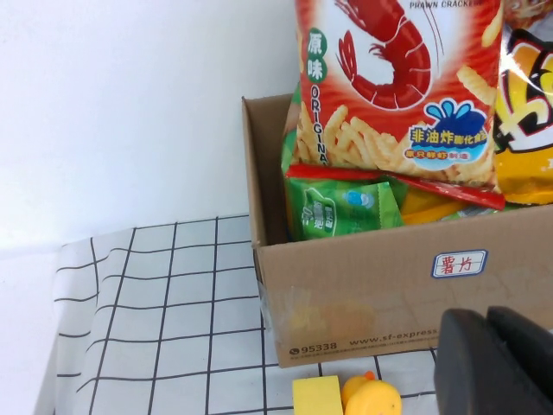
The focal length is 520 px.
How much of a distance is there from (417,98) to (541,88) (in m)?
0.078

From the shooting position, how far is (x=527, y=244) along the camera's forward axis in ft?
1.222

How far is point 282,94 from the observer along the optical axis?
519 mm

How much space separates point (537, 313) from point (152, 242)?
1.322 feet

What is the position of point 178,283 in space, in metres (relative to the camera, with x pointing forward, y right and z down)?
(0.558, -0.101, 0.074)

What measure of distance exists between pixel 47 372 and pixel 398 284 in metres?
0.339

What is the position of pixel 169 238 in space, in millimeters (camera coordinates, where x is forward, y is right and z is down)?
(612, -122, 28)

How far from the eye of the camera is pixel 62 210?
0.600 m

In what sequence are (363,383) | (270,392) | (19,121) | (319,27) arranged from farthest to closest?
1. (19,121)
2. (270,392)
3. (363,383)
4. (319,27)

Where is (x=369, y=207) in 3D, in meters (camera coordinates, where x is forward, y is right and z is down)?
(0.393, 0.072, -0.005)

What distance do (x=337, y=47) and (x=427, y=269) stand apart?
16.9 cm

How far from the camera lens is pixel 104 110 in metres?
0.525

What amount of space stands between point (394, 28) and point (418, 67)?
30 millimetres

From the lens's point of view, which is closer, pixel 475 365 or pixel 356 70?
pixel 475 365

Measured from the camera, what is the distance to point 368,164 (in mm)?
398

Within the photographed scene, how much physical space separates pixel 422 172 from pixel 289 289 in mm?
130

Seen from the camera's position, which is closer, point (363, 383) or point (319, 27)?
point (319, 27)

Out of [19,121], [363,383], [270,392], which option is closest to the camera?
[363,383]

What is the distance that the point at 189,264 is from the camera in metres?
0.576

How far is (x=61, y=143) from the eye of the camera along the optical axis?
1.790ft

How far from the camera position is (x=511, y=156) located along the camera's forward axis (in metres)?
0.362

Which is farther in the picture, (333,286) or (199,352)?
(199,352)

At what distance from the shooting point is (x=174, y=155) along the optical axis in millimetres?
566
